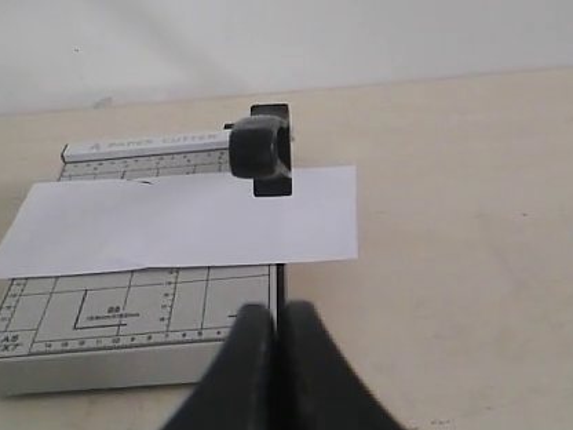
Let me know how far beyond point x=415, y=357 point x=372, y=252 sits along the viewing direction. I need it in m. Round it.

0.07

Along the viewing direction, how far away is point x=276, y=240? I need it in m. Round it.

0.46

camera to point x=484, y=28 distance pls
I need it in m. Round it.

0.65

